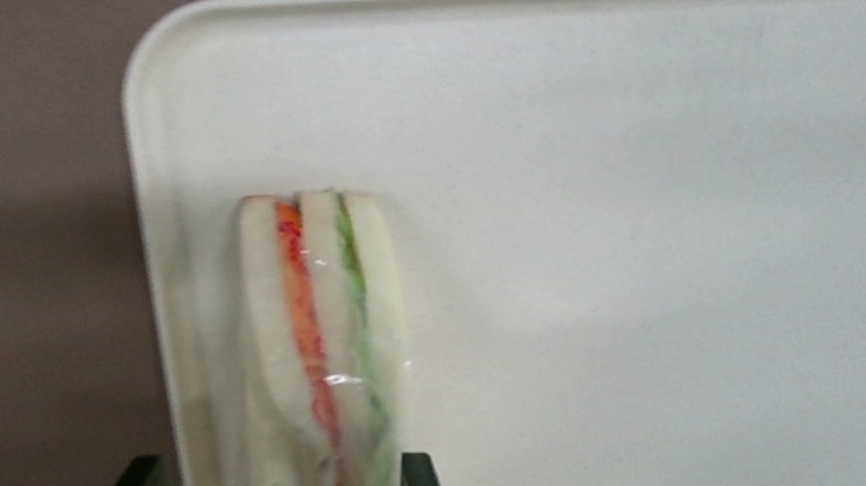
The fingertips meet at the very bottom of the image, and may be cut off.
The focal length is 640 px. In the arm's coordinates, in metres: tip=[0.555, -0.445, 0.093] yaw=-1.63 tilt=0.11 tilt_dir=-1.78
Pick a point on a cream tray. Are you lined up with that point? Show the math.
Cream tray: at (629, 192)
Spot straight below the gripper: (323, 464)
Error right in the image: about 0.125 m
Error up in the image: about 0.062 m
Image right, in the arm's axes = (cos(yaw), sin(yaw)) = (cos(-1.63), sin(-1.63)) = (-0.059, -0.998)
Image up, in the arm's axes = (-sin(yaw), cos(yaw)) = (0.998, -0.059)
Move = error right * image right + error up * image up = 0.125 * (-0.059, -0.998) + 0.062 * (0.998, -0.059) = (0.055, -0.128) m
Target = tip + move = (0.555, -0.445) + (0.055, -0.128) = (0.610, -0.573) m
Length of the move = sqrt(0.055^2 + (-0.128)^2) = 0.139 m
Lined up (within 0.02 m)? 0.139 >= 0.02, so no
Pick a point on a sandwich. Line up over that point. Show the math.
Sandwich: at (320, 357)
Spot straight below the gripper: (323, 464)
Error right in the image: about 0.001 m
Error up in the image: about 0.021 m
Image right, in the arm's axes = (cos(yaw), sin(yaw)) = (cos(-1.63), sin(-1.63)) = (-0.059, -0.998)
Image up, in the arm's axes = (-sin(yaw), cos(yaw)) = (0.998, -0.059)
Move = error right * image right + error up * image up = 0.001 * (-0.059, -0.998) + 0.021 * (0.998, -0.059) = (0.021, -0.002) m
Target = tip + move = (0.555, -0.445) + (0.021, -0.002) = (0.576, -0.447) m
Length of the move = sqrt(0.021^2 + (-0.002)^2) = 0.021 m
Lined up before moving (within 0.02 m)? 0.021 >= 0.02, so no
